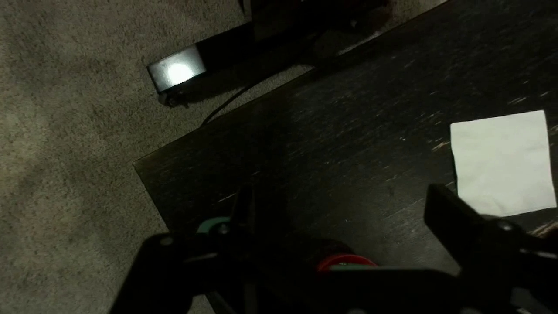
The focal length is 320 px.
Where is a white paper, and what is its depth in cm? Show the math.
Location: (501, 165)
Opposite edges: (496, 117), (510, 216)
Span in the image = √((510 − 496)² + (216 − 117)²) = 100 px
Real span ≈ 16.7 cm
Depth = focal length × real span / span in the image = 320 × 16.7 / 100 = 53.4 cm
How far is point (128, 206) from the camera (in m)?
0.913
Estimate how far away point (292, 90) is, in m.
0.509
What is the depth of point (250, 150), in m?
0.507
